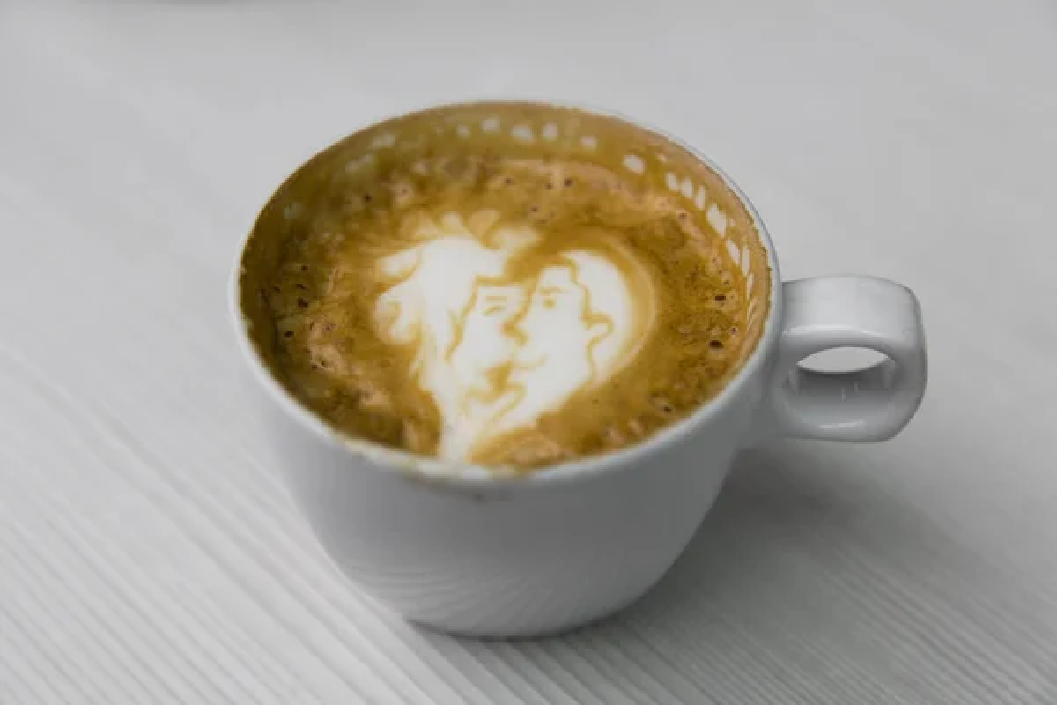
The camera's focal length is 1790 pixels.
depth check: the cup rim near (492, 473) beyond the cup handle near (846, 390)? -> no
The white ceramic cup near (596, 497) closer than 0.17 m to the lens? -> no
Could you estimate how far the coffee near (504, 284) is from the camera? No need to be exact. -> It's 33 cm away.
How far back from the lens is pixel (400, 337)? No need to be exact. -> Its depth is about 32 cm.
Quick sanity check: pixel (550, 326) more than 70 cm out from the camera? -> no
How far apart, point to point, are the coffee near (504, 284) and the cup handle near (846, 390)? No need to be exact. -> 7 cm
